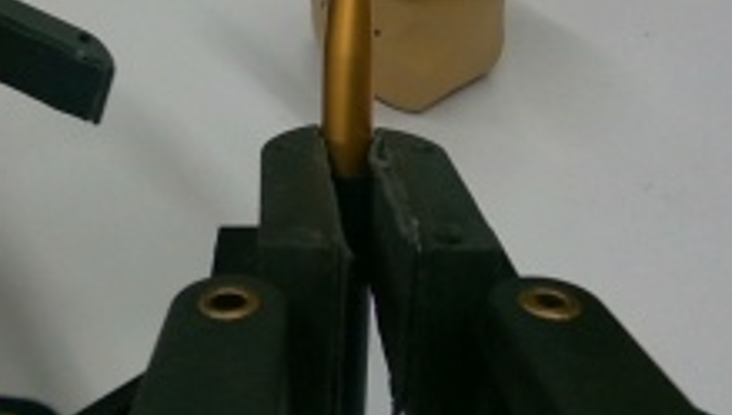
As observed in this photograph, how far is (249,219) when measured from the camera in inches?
10.54

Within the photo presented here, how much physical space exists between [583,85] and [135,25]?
0.212m

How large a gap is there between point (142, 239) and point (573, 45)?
205mm

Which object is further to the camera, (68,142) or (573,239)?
(68,142)

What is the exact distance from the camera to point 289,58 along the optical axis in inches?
12.93

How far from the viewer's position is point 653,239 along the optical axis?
0.861 feet

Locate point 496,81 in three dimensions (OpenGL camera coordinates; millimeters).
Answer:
(55, 54, -316)

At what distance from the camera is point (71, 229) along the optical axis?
26.7 cm

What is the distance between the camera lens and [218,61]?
32.7cm

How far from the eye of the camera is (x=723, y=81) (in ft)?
1.027

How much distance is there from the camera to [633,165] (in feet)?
0.932

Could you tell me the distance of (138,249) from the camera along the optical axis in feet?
0.854

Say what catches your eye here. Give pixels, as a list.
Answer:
- gold-topped pen (349, 15)

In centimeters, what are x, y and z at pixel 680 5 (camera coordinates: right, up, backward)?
(14.5, 9.4, -34.7)

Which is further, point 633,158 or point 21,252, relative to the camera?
point 633,158

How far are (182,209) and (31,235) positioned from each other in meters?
0.058

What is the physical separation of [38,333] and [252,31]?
0.565ft
